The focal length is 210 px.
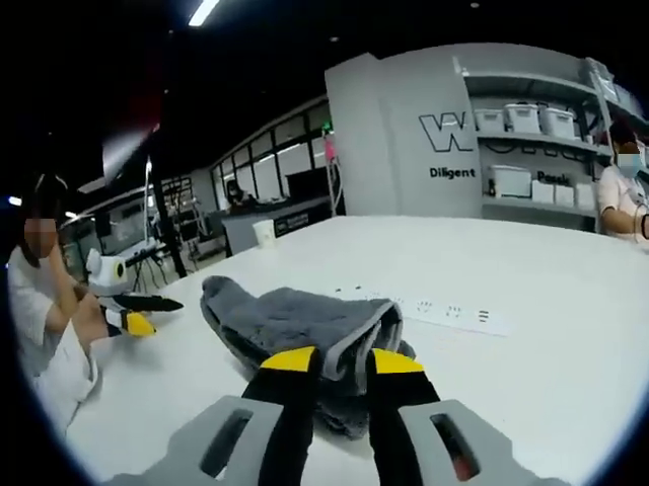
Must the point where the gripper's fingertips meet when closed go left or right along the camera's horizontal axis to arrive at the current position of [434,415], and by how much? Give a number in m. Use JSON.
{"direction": "right", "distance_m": 0.024}

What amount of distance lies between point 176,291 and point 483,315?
65.9 cm

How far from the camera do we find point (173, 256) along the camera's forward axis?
0.64m

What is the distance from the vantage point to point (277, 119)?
3.60 meters

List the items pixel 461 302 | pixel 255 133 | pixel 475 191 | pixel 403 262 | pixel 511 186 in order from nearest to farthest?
pixel 461 302 < pixel 403 262 < pixel 511 186 < pixel 475 191 < pixel 255 133

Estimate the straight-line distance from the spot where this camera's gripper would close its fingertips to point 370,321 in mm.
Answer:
16

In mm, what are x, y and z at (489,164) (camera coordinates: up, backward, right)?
(940, -1731, 1626)

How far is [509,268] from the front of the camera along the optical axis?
31.7cm

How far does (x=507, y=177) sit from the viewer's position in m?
1.39

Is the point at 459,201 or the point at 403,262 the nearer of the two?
the point at 403,262

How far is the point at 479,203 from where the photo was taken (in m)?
1.50

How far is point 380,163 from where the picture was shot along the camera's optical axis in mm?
2375

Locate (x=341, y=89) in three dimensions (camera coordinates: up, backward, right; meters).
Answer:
(2.112, -2.200, 0.056)

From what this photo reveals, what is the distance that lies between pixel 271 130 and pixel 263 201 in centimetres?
212.0

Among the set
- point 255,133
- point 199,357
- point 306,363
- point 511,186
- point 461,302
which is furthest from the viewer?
point 255,133

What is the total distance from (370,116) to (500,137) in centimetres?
154.5

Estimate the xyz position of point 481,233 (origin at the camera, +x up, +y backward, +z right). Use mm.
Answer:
(57, -536, 429)

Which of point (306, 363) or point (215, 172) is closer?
point (306, 363)

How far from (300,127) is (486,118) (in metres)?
3.27

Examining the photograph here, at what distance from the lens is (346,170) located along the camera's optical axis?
2.63 meters

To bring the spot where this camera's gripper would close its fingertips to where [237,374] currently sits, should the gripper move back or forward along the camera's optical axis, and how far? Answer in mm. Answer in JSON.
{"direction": "forward", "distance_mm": 71}

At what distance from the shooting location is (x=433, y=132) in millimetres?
1981

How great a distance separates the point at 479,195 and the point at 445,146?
2.859ft

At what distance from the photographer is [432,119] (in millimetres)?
1922

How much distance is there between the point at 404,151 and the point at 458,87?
109.6 cm

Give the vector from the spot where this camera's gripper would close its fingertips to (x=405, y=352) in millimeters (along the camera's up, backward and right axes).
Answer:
(-32, -38, 48)

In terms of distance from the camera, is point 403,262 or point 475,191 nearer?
point 403,262
